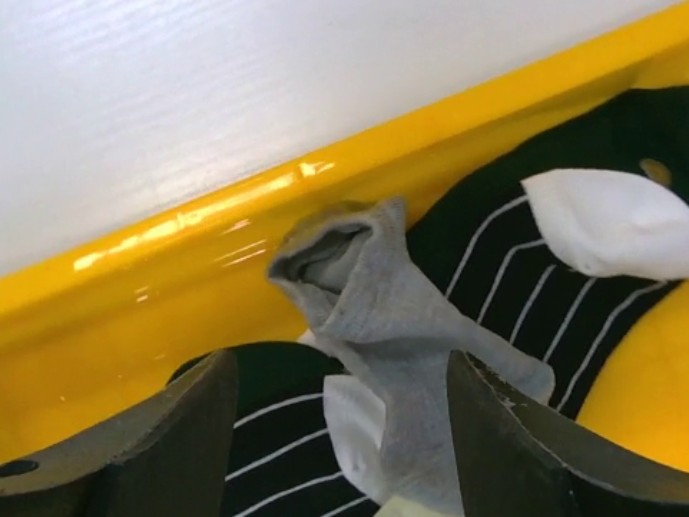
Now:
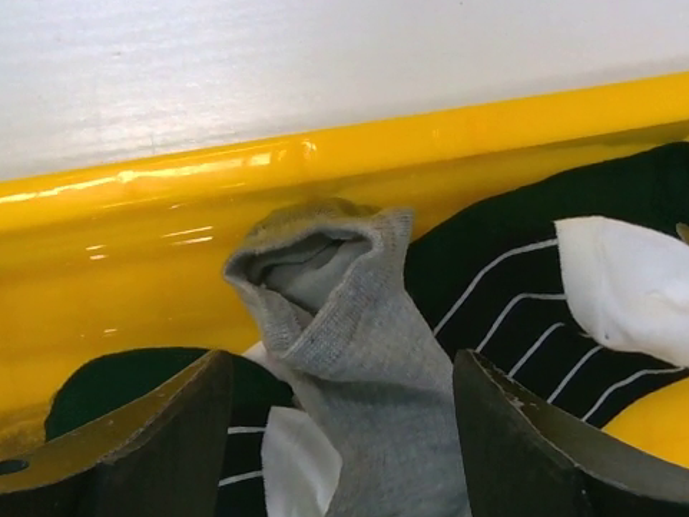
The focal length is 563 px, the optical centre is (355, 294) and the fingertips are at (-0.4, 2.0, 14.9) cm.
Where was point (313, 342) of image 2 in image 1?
[342, 314]
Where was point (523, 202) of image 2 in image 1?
[500, 170]
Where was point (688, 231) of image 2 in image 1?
[653, 164]
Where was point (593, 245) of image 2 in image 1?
[558, 193]
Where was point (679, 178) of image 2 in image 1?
[636, 121]
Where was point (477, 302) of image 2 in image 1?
[478, 261]
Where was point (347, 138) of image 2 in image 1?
[333, 153]
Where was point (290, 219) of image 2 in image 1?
[309, 225]
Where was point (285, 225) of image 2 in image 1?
[306, 230]
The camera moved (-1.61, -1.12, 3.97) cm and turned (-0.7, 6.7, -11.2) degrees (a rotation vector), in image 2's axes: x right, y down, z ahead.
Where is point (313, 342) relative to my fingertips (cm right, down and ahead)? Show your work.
Match in image 1: (342, 314)
Lens distortion: small
With the camera's turn undone = (342, 314) rotated by (0.7, -6.7, 11.2) degrees = (273, 298)
Disparity in y = 298 - 342 = -44 px
Pixels from centre = 298 - 294 = 4 px
Depth = (focal length · move down - pixels from centre · move ahead) / disparity = (563 · (-1.12) - 4 · 3.97) / (-44) = (-630.56 - 15.88) / (-44) = -646.44 / (-44) = 14.7 cm
Right of the camera = (x - centre x) · depth / focal length = (313 - 355) · 14.7 / 563 = -1.1 cm
Down from the camera = (y - centre y) · depth / focal length = (342 - 294) · 14.7 / 563 = 1.3 cm
From the fingertips = (right, down, depth) - fingertips = (-1.1, 1.3, 14.7) - (-0.4, 2.0, 14.9) = (-0.7, -0.7, -0.2) cm
Between the fingers? yes
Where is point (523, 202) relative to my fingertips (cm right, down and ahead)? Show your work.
Match in image 1: (500, 170)
Lens distortion: small
With the camera's turn undone = (500, 170) rotated by (0.7, -6.7, 11.2) degrees = (453, 190)
Disparity in x = 453 - 523 = -70 px
Pixels from centre = 453 - 355 = 98 px
Depth = (focal length · move right - pixels from centre · move ahead) / disparity = (563 · (-1.61) - 98 · 3.97) / (-70) = (-906.43 - 389.06) / (-70) = -1295.49 / (-70) = 18.5 cm
Right of the camera = (x - centre x) · depth / focal length = (523 - 355) · 18.5 / 563 = 5.5 cm
Down from the camera = (y - centre y) · depth / focal length = (202 - 294) · 18.5 / 563 = -3.0 cm
From the fingertips = (right, down, depth) - fingertips = (5.5, -3.0, 18.5) - (-0.4, 2.0, 14.9) = (5.9, -5.0, 3.6) cm
Between the fingers? no
